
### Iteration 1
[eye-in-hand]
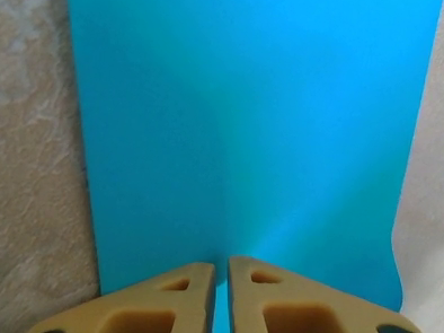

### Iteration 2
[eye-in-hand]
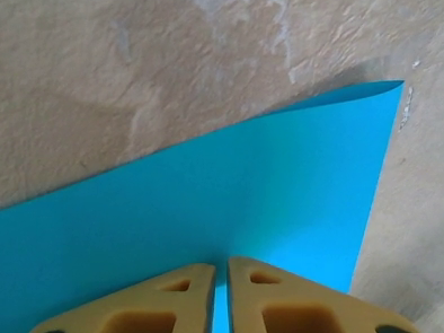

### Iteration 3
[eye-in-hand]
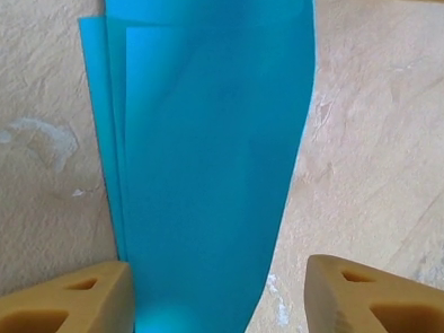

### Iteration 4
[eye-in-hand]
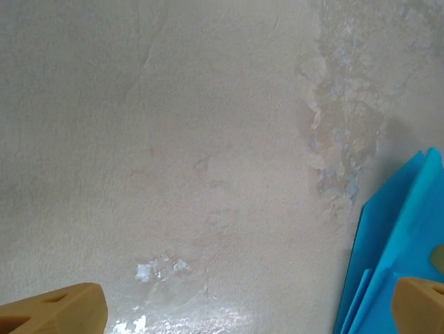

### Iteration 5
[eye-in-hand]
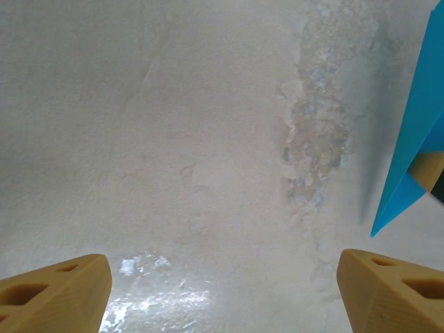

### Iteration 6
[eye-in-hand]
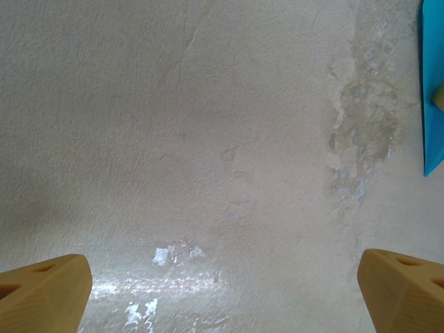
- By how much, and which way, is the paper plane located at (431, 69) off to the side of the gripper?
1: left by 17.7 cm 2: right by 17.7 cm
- 2
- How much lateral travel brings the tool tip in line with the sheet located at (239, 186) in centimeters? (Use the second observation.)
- Right by 0.4 cm
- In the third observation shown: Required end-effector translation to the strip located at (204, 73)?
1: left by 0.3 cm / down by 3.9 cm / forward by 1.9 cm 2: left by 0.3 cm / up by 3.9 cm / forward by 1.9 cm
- 2
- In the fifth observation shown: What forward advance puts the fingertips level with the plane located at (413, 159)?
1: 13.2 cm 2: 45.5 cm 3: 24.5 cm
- 1
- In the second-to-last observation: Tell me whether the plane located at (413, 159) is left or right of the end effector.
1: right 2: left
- 1
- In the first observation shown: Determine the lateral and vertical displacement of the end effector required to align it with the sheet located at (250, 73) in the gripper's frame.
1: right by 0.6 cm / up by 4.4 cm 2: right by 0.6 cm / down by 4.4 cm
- 1
